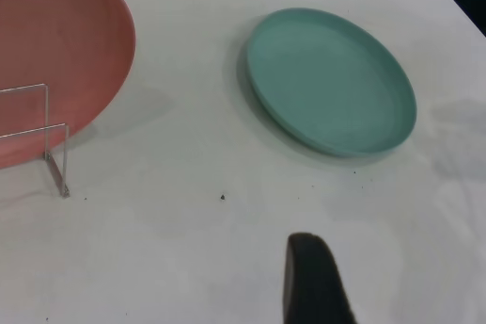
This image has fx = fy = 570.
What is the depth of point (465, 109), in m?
0.69
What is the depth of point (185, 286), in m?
0.45
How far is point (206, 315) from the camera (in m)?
0.45
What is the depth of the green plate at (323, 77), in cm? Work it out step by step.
True span ≈ 19.9 cm
Opposite edges: (265, 19), (393, 146)
Apparent span = √((393 - 265)² + (146 - 19)²) = 180 px
Distance = focal length · true span / apparent span = 570 · 19.9 / 180 = 63.0 cm
